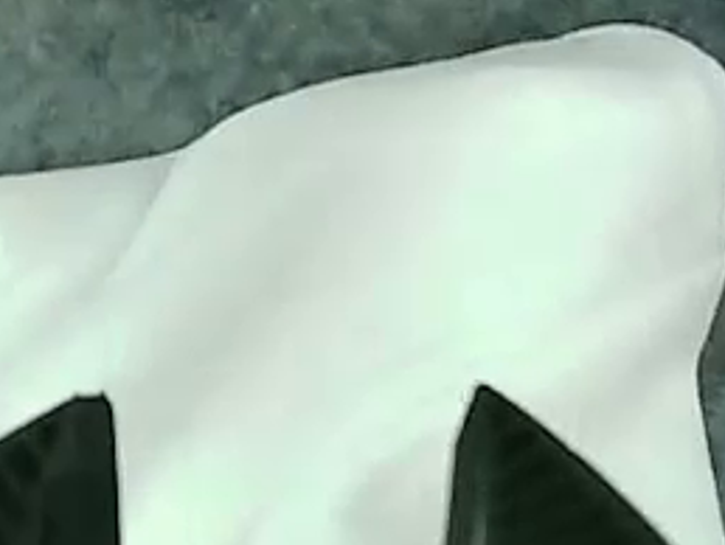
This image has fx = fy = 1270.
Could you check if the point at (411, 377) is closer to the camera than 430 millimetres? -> yes
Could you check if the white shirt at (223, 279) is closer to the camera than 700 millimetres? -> yes
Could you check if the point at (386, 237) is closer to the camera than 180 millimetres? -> no
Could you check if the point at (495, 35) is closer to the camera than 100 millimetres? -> no
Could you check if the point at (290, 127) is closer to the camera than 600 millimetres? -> yes
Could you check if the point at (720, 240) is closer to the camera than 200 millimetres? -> no
